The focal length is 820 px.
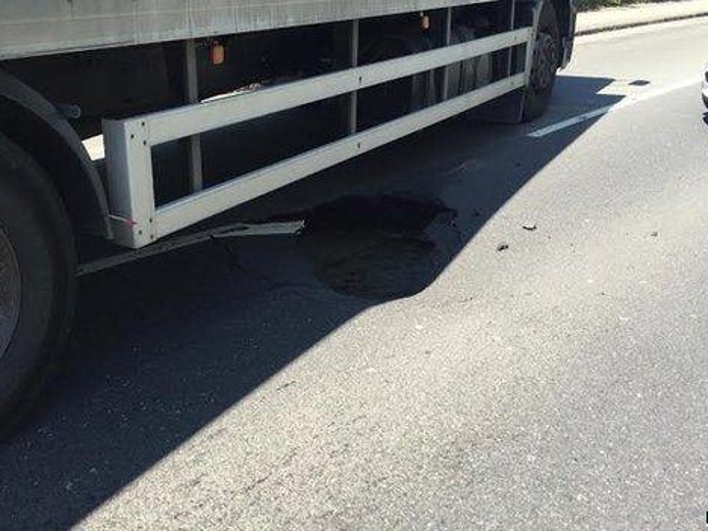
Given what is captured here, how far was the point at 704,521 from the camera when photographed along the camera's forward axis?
2867 millimetres

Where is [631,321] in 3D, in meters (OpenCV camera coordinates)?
(1.46, 0.29, 4.36)

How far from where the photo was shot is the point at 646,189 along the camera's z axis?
6584 mm

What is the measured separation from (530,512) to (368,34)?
13.3 ft

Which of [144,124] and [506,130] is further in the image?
[506,130]

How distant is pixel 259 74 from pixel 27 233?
8.10 feet

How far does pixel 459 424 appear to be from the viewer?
11.1ft

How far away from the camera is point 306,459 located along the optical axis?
10.2ft

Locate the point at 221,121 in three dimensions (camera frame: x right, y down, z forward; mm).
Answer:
(-618, -671, 3827)

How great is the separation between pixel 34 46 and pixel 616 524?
8.37 feet

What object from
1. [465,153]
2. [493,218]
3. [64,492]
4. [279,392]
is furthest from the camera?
[465,153]

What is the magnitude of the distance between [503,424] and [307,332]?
114 cm

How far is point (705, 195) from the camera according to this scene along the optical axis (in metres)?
6.50

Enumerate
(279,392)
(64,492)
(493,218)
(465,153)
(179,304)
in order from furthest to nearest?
(465,153) → (493,218) → (179,304) → (279,392) → (64,492)

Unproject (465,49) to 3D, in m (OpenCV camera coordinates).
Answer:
(0.90, -1.75, 6.68)

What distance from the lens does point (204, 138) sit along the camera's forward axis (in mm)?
6184

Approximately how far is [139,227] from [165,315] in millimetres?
933

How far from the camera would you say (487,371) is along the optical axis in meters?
3.81

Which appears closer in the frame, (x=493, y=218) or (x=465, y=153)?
(x=493, y=218)

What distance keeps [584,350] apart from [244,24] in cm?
225

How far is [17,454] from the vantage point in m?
3.08

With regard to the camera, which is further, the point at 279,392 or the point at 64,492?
the point at 279,392

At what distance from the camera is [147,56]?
12.6ft
